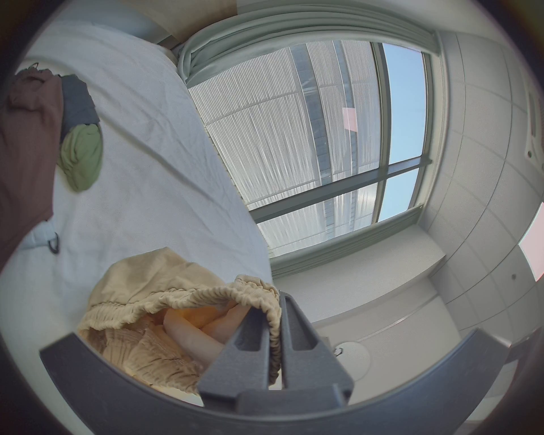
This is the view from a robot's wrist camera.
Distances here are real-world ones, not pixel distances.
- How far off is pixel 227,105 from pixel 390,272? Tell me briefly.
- Looks like 2.8 m.
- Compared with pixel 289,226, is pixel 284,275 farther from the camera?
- Yes
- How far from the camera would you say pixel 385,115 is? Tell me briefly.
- Estimated at 1.1 m.
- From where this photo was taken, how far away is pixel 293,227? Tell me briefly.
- Depth: 1.7 m.
